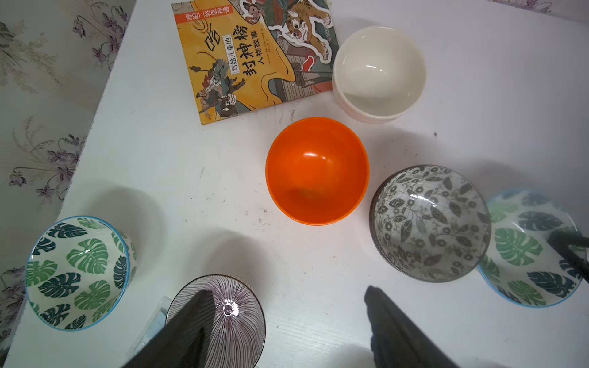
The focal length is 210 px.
How far is it, along the gripper's heading, from the fingertips to the yellow picture book? Use cm. Round it. Spell it out.

thirty centimetres

Find: distance between gripper tips and the green leaf-print bowl located at (x=82, y=259). Use cm. Round it. Spell it out.

thirty-four centimetres

Q: Based on the wrist camera image, which vertical direction must the end effector shift to point directly at the yellow picture book?

up

Does the yellow picture book lie left or right of the jaws?

left

What about the orange bowl located at (x=317, y=167), within 12 centimetres of the jaw tips? (yes/no)

no

